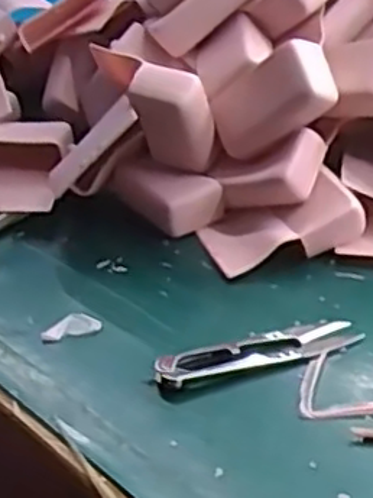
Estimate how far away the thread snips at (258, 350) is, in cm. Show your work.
Opposite edges: (154, 381), (363, 333)
Actual size ≈ 10.6 cm
Size in pixels = √((363 - 154)² + (381 - 333)²) = 214 px
Focal length ≈ 870 px
Distance = focal length × actual size / size in pixels = 870 × 10.6 / 214 = 43.1 cm
